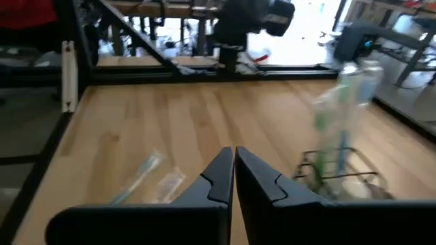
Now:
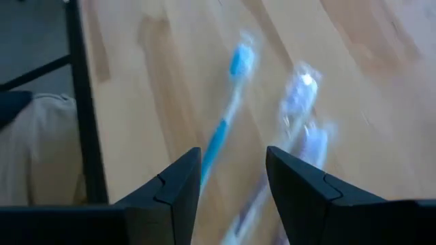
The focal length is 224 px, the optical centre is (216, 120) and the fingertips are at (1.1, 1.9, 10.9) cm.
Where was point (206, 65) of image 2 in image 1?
[131, 160]
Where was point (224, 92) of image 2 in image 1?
[134, 175]
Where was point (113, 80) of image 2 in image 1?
[70, 157]
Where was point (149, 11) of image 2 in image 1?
[112, 130]
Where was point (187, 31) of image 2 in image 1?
[128, 144]
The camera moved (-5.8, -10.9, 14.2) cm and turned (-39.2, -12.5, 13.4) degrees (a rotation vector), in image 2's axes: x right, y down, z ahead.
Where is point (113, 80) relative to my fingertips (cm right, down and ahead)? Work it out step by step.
Match in image 1: (70, 157)
Lens distortion: small
Corrected for the turn = (70, 157) rotated by (39.2, 12.5, -13.4) degrees = (118, 27)
Shift in y = 27 − 80 = -53 px
Pixels from centre = 27 − 120 = -93 px
Depth = (focal length × move down − pixels from centre × move ahead) ÷ shift = (224 × (-10.9) − (-93) × 14.2) ÷ (-53) = (-2441.6 − (-1320.6)) ÷ (-53) = -1121 ÷ (-53) = 21.2 cm
Right of the camera = (x − centre x) × depth ÷ focal length = (113 − 216) × 21.2 ÷ 224 = -9.7 cm
Down from the camera = (y − centre y) × depth ÷ focal length = (80 − 120) × 21.2 ÷ 224 = -3.8 cm
From the fingertips = (right, down, depth) − fingertips = (-9.7, -3.8, 21.2) − (1.1, 1.9, 10.9) = (-10.8, -5.7, 10.3) cm
Between the fingers? no
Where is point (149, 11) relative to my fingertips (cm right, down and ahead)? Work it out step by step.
Match in image 1: (112, 130)
Lens distortion: small, but the point shifts too little to triangulate reliably
Estimated depth ≈ 22.8 cm
Right of the camera = (x − centre x) × depth ÷ focal length = (149 − 216) × 22.8 ÷ 224 = -6.8 cm
Down from the camera = (y − centre y) × depth ÷ focal length = (11 − 120) × 22.8 ÷ 224 = -11.1 cm
From the fingertips = (right, down, depth) − fingertips = (-6.8, -11.1, 22.8) − (1.1, 1.9, 10.9) = (-7.9, -13.0, 11.9) cm
Between the fingers? no
